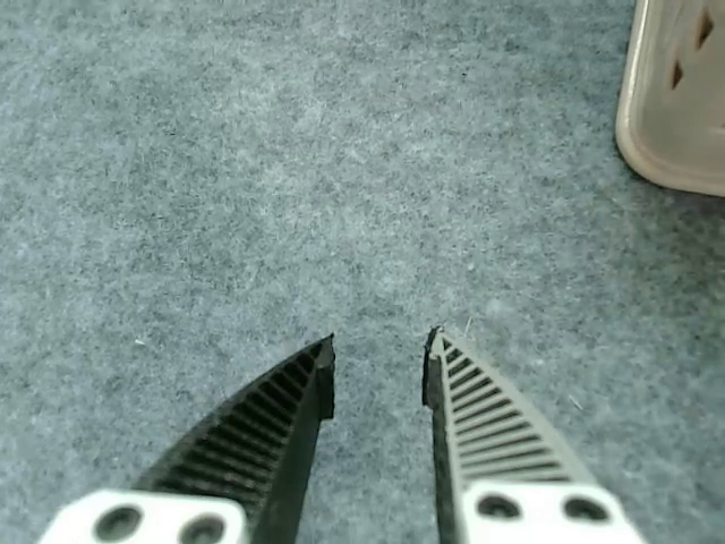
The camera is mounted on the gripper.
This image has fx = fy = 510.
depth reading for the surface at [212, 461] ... 3.4 inches.
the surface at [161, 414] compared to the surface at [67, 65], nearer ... The surface at [161, 414].
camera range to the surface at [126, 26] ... 7.5 inches.
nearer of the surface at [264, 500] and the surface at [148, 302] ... The surface at [264, 500].
